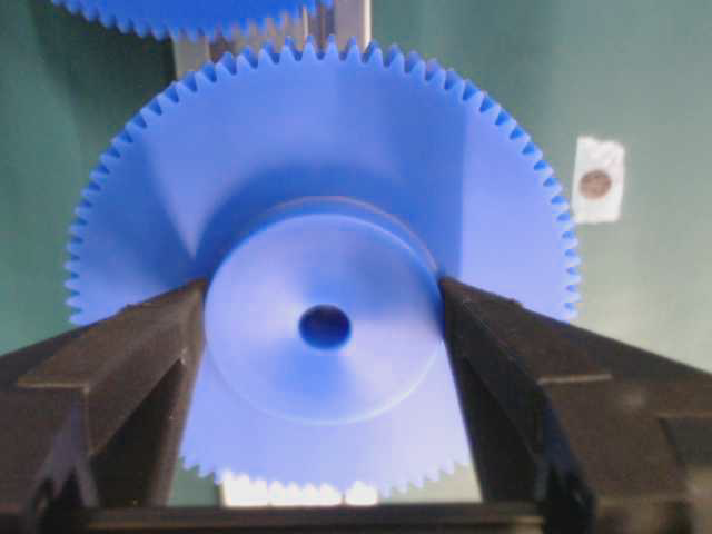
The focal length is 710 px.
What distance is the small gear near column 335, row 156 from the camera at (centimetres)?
15.6 centimetres, roughly.
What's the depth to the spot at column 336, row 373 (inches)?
Roughly 6.1 inches.
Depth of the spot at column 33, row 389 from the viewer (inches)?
Estimated at 3.7 inches.
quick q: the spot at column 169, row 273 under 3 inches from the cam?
No.
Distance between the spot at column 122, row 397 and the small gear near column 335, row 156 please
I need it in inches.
It's about 2.8 inches.
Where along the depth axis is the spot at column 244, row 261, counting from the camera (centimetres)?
I'd estimate 14.8 centimetres.
